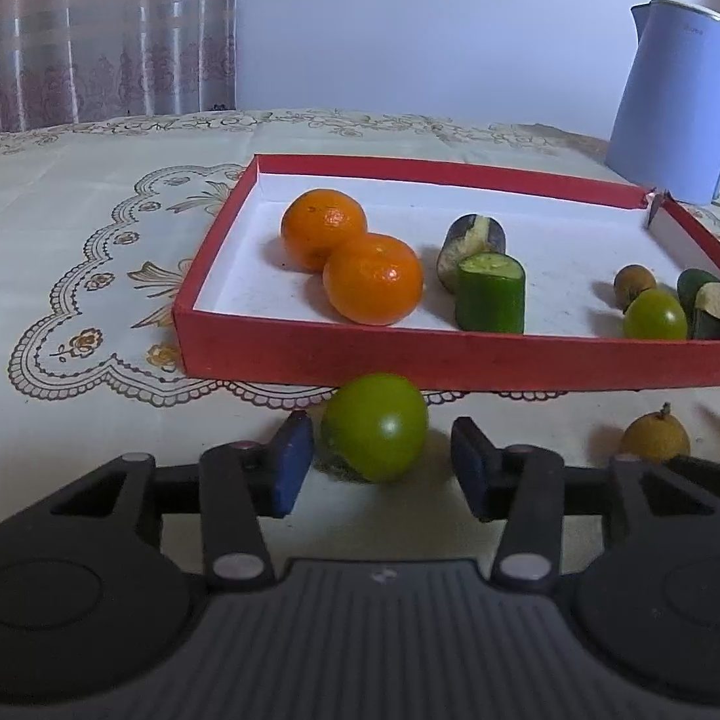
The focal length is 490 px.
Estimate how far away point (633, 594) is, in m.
0.05
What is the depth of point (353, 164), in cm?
32.9
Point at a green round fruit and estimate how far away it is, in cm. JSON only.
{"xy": [374, 437], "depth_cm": 13.9}
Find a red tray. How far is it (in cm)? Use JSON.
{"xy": [463, 360], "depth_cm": 18.5}
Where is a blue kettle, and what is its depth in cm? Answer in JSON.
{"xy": [684, 109], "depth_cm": 43.8}
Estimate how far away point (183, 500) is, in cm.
9.1
